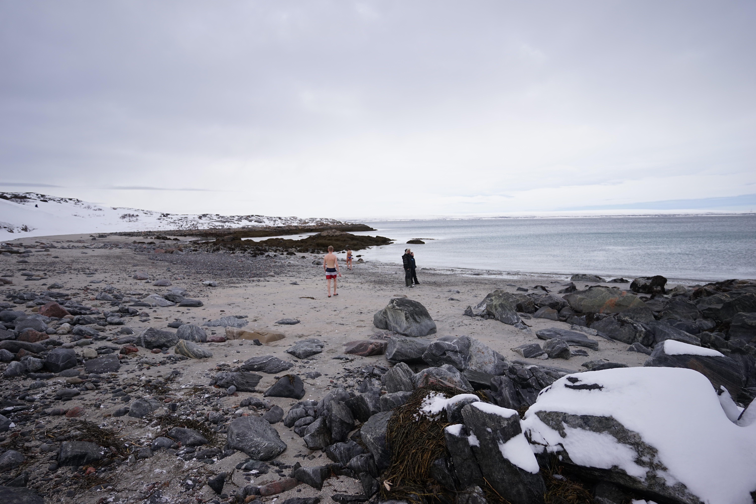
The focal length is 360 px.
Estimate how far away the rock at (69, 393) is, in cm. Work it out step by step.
Edges: (55, 393), (80, 392)
Physical span: about 25.8 cm
Apparent span = sqrt((80 - 55)^2 + (393 - 392)^2) = 25 px
Distance = focal length * physical span / apparent span = 360 * 25.8 / 25 = 371.5 cm
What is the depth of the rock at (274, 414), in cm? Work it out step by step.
Edges: (267, 421), (282, 408)
Physical span: about 17.7 cm
Apparent span = sqrt((282 - 267)^2 + (421 - 408)^2) = 20 px
Distance = focal length * physical span / apparent span = 360 * 17.7 / 20 = 318.6 cm
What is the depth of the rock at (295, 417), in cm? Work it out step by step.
Edges: (284, 424), (305, 409)
Physical span: about 23.8 cm
Apparent span = sqrt((305 - 284)^2 + (424 - 409)^2) = 26 px
Distance = focal length * physical span / apparent span = 360 * 23.8 / 26 = 329.5 cm
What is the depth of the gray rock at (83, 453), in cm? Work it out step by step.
Edges: (58, 453), (103, 453)
Physical span: about 36.5 cm
Apparent span = 103 - 58 = 45 px
Distance = focal length * physical span / apparent span = 360 * 36.5 / 45 = 292.0 cm
